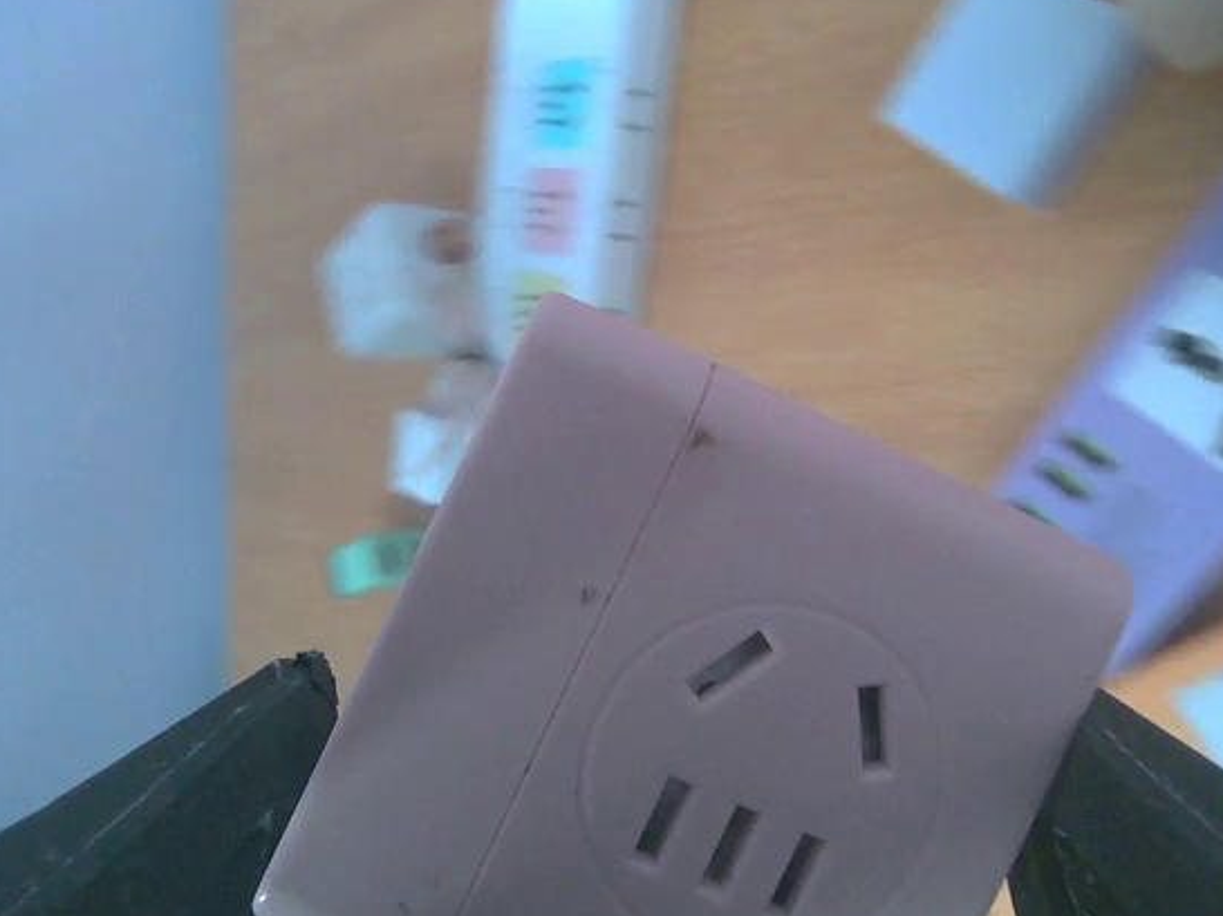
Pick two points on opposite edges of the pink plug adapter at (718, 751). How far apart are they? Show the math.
Real size ≈ 5.8 cm
Endpoints: (399, 598), (997, 885)
Apparent size = √((997 - 399)² + (885 - 598)²) = 663 px
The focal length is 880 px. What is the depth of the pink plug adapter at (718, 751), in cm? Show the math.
Depth = focal length × real size / apparent size = 880 × 5.8 / 663 = 7.7 cm
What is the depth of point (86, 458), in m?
0.663
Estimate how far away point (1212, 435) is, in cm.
19.1
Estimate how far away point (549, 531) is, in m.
0.076
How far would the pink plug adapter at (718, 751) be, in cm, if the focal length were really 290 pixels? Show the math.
Depth = focal length × real size / apparent size = 290 × 5.8 / 663 = 2.5 cm
